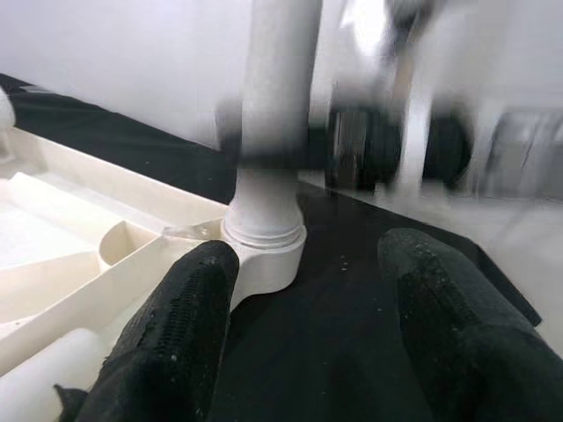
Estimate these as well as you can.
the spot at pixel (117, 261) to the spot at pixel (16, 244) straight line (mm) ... 82
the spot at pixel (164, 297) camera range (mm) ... 70
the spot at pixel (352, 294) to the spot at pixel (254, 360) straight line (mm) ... 92
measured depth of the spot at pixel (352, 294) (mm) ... 264
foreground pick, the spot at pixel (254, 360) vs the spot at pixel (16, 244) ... spot at pixel (254, 360)
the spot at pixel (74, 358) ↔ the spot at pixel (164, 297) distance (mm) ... 113
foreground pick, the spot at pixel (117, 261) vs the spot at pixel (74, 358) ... spot at pixel (74, 358)
